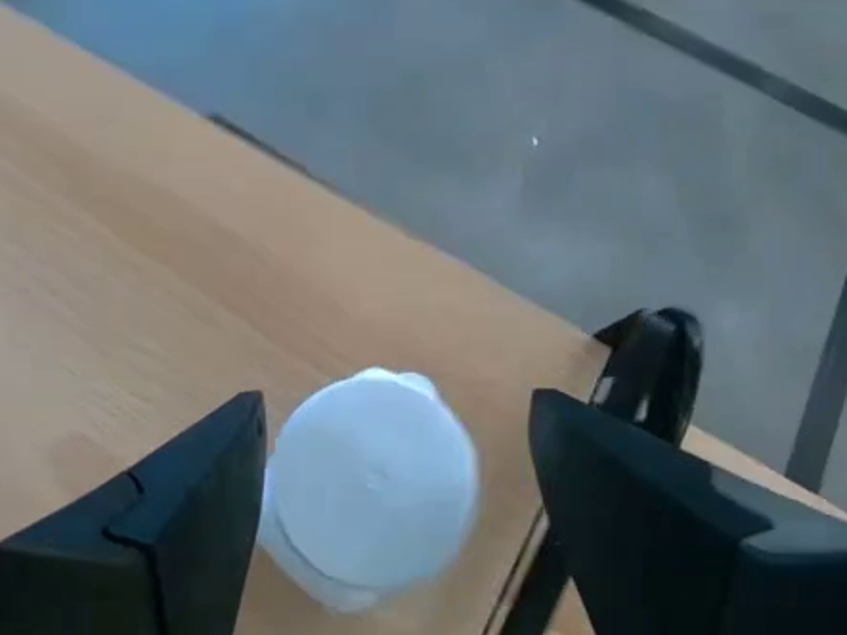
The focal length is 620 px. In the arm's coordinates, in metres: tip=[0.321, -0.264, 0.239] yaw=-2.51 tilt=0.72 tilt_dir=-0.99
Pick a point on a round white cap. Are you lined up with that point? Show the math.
Round white cap: pixel (368, 484)
Spot straight below the gripper: (400, 428)
Error right in the picture ≈ -0.007 m
Error up in the picture ≈ -0.011 m
Picture right, in the arm's axes = (cos(yaw), sin(yaw)) = (cos(-2.51), sin(-2.51)) = (-0.807, -0.590)
Picture up, in the arm's axes = (-sin(yaw), cos(yaw)) = (0.590, -0.807)
Move = error right × picture right + error up × picture up = -0.007 × (-0.807, -0.590) + (-0.011) × (0.590, -0.807) = (-0.001, 0.013) m
New position = tip + move = (0.321, -0.264) + (-0.001, 0.013) = (0.320, -0.251) m
Length of the move = √((-0.001)² + 0.013²) = 0.013 m
Lined up (within 0.02 m)? 0.013 < 0.02, so yes
